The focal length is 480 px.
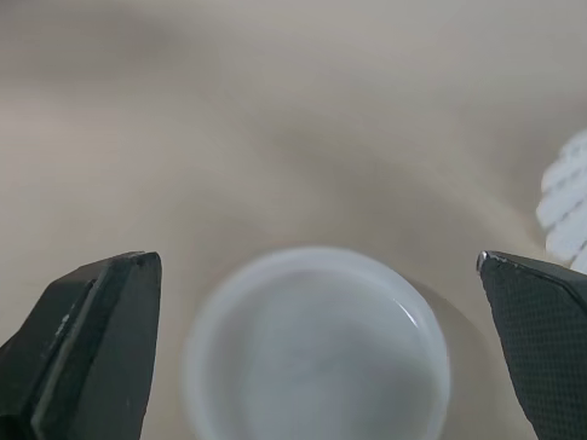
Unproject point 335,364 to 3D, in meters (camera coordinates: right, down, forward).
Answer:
(0.011, 0.037, 0.121)

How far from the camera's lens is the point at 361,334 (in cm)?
12.5

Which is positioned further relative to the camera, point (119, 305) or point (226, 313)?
point (226, 313)

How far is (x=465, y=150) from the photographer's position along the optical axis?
0.159 metres

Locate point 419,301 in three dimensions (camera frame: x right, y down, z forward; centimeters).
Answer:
(3.3, 2.2, 12.8)

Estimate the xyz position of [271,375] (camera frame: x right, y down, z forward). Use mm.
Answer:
(-6, 40, 121)

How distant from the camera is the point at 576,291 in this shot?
0.073m

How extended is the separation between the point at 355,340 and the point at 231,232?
0.162ft

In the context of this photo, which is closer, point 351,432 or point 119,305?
point 119,305

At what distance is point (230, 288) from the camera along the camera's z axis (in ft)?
0.443

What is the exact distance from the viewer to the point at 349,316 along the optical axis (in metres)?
0.128

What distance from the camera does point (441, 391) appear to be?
0.374ft

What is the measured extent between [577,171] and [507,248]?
0.128 feet

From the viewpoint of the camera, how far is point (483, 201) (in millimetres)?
147

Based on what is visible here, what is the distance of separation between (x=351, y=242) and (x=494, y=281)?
0.164 feet

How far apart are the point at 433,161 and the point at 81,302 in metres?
0.122

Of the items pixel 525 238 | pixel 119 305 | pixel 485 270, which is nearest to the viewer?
pixel 119 305

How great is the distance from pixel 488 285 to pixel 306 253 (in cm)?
5.4

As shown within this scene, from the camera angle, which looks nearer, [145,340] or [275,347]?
[145,340]

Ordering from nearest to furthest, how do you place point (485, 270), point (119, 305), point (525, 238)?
1. point (119, 305)
2. point (485, 270)
3. point (525, 238)

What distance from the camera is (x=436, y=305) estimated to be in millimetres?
127

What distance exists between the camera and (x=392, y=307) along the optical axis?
0.420ft

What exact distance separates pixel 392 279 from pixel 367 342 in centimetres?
2.0
